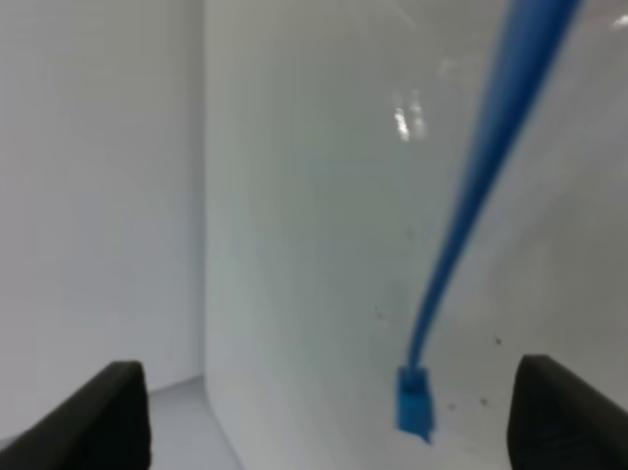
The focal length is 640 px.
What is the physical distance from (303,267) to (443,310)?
13.6 cm

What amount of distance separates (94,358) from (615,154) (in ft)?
1.645

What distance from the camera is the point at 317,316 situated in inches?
16.66

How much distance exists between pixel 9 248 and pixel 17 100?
0.119 meters

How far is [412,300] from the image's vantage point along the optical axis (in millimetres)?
324

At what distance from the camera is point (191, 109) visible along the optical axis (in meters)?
0.496

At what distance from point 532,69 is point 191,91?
12.38 inches

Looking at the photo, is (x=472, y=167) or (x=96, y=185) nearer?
(x=472, y=167)

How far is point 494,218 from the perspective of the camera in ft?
0.854

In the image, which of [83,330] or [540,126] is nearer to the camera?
[540,126]

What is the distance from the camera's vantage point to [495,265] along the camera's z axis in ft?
0.875

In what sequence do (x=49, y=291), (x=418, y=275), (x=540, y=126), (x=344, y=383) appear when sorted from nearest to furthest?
(x=540, y=126) < (x=418, y=275) < (x=344, y=383) < (x=49, y=291)

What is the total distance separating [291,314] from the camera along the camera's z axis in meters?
0.458

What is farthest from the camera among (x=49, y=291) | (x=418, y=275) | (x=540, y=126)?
(x=49, y=291)

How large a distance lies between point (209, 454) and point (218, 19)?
42.9 centimetres

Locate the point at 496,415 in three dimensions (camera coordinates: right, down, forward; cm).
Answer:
(8.2, 8.1, 29.1)

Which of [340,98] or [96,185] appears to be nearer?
[340,98]

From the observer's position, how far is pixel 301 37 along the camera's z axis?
1.151 feet

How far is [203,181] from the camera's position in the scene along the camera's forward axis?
1.771 feet

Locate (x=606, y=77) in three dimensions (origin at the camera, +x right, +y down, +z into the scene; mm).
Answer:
(90, -49, 203)

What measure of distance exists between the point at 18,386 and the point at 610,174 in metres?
0.523

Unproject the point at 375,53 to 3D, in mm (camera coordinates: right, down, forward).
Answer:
(28, -83, 298)

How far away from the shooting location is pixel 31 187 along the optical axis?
18.39 inches
